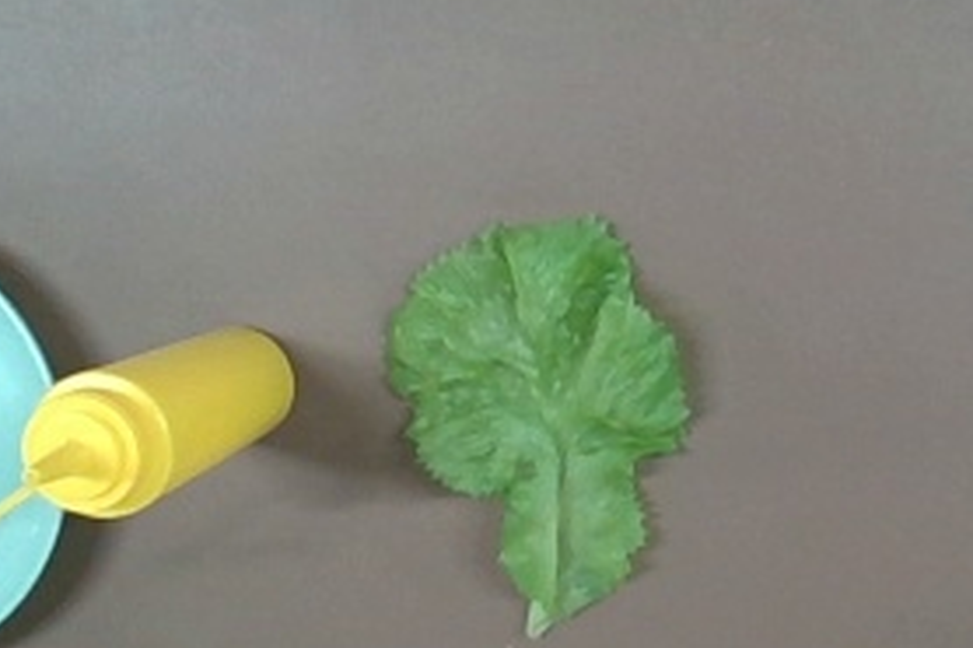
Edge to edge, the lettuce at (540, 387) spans 0.11 metres.
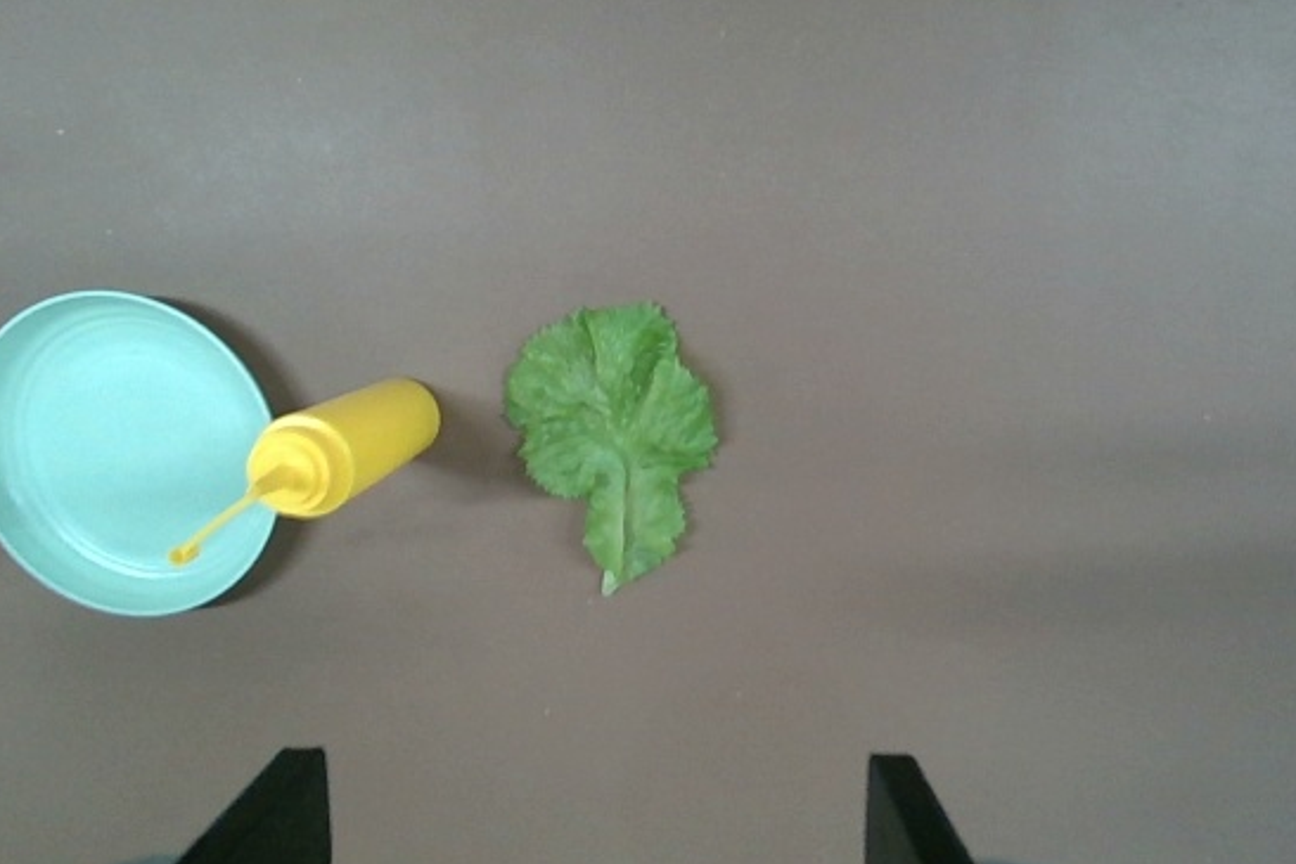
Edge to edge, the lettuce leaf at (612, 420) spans 0.11 metres.
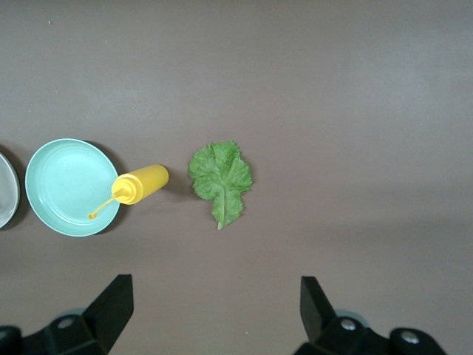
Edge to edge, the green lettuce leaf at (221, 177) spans 0.11 metres.
